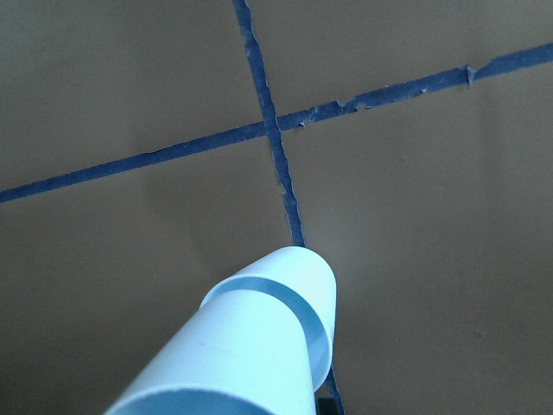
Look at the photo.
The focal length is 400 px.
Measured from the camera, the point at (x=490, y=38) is 22.8 cm away.
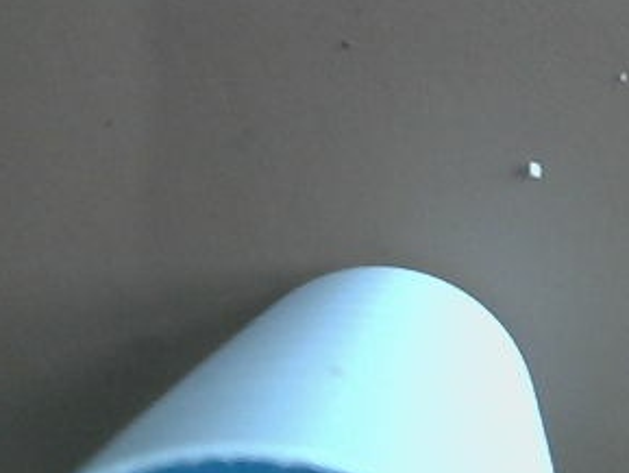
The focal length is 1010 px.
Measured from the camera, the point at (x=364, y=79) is 18.2 cm away.
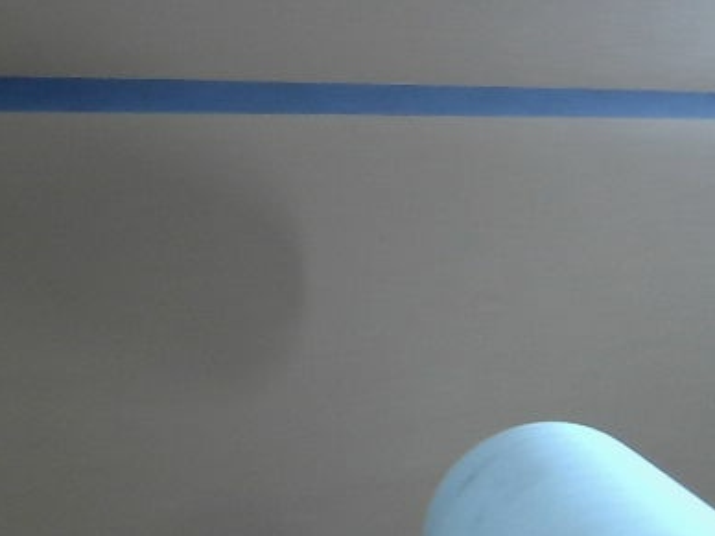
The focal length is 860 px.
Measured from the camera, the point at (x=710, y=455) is 34.1 cm away.
